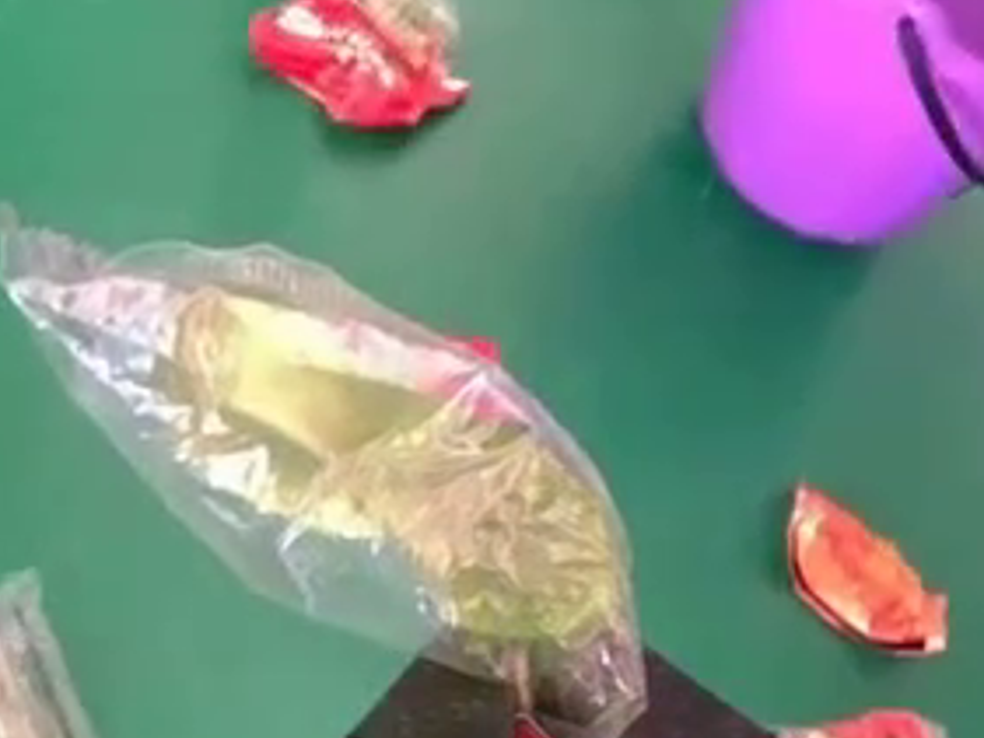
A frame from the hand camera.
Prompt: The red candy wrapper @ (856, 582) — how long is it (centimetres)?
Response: Probably 7.1 centimetres.

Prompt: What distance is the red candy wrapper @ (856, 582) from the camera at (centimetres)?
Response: 41.9 centimetres from the camera.

